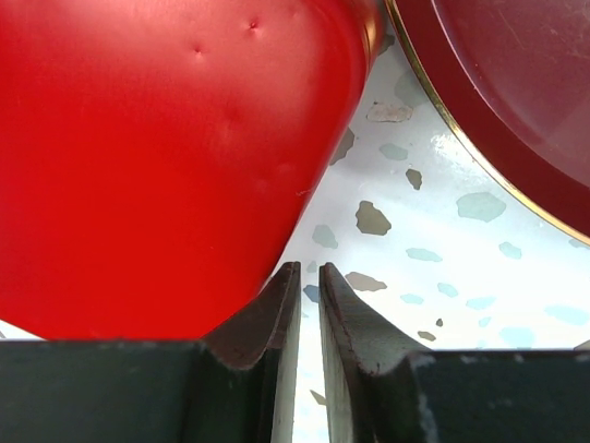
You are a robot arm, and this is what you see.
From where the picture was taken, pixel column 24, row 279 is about 17cm away.
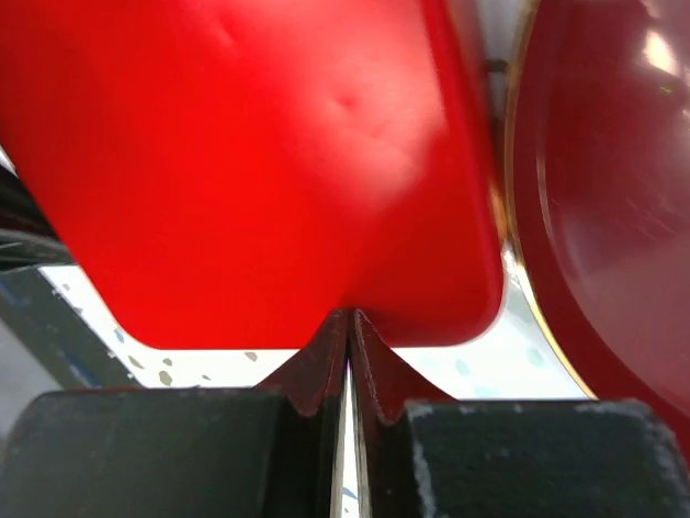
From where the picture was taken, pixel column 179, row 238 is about 16cm away.
